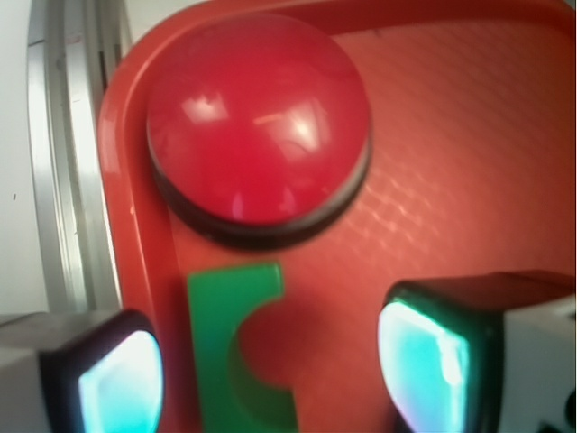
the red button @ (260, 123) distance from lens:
9 cm.
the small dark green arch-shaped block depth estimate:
9 cm.
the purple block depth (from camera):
Can't see any purple block.
